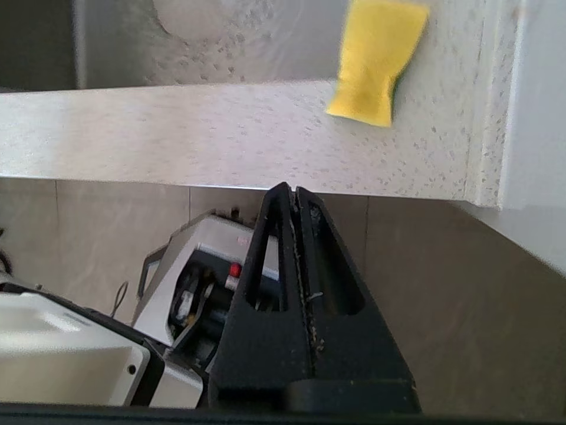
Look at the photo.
Now find how far point (445, 98) is from the sponge at pixel (376, 61). Answer: 6.6 cm
Now find how far point (256, 118) is from point (188, 338). Answer: 94.8 cm
Now find how far point (498, 402) is from point (42, 199). Answer: 197.2 cm
Now find how far point (375, 223) is from point (3, 62). Answer: 107.7 cm
Work out how far the sponge at pixel (376, 61) is from the camera's viewpoint. Answer: 31.3 cm
Camera distance of point (498, 402)? Answer: 119.4 cm
Can you tell if point (375, 223) is more than 200 cm away from the camera? Answer: no
Find the depth of point (188, 338). Answer: 113.7 cm
